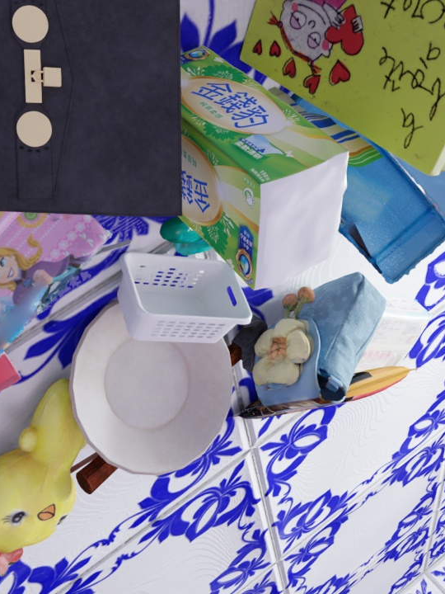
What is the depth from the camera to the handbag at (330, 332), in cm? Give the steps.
Opposite edges: (360, 273), (285, 404)
Actual size across the line of sight: about 18.1 cm
Size in pixels = sqrt((360 - 285)^2 + (404 - 273)^2) = 151 px
Focal length: about 760 px
Depth = focal length * actual size / size in pixels = 760 * 18.1 / 151 = 91.1 cm
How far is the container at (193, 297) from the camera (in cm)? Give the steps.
Opposite edges: (117, 296), (250, 307)
Actual size across the line of sight: about 13.2 cm
Size in pixels = sqrt((250 - 117)^2 + (307 - 296)^2) = 133 px
Depth = focal length * actual size / size in pixels = 760 * 13.2 / 133 = 75.4 cm
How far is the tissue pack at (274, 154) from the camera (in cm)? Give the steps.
Opposite edges: (247, 75), (249, 287)
Actual size across the line of sight: about 16.8 cm
Size in pixels = sqrt((249 - 247)^2 + (287 - 75)^2) = 212 px
Depth = focal length * actual size / size in pixels = 760 * 16.8 / 212 = 60.2 cm
